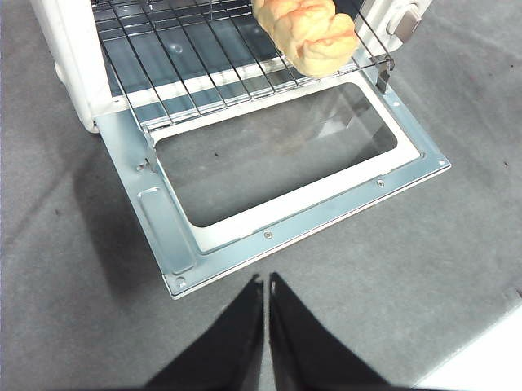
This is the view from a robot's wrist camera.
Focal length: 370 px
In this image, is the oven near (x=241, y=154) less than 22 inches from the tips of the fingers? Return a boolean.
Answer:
true
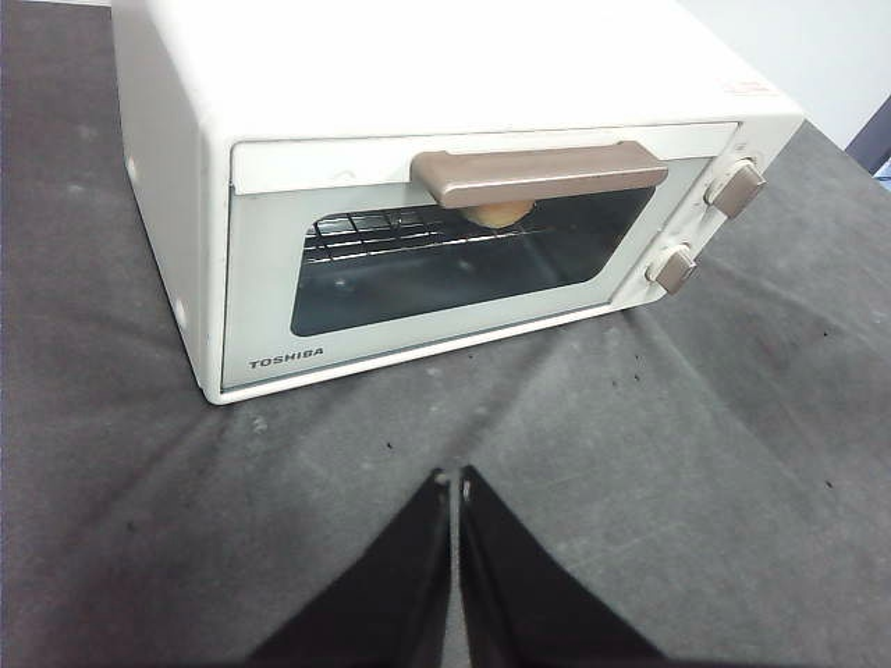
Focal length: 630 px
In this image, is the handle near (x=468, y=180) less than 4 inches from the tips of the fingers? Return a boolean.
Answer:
false
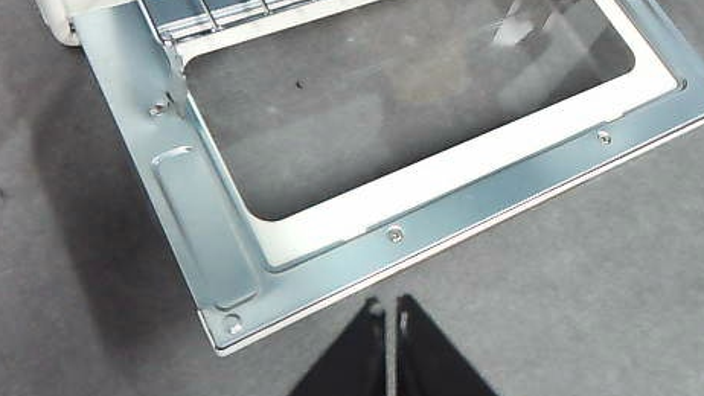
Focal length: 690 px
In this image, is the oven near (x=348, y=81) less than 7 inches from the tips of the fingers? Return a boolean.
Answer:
false
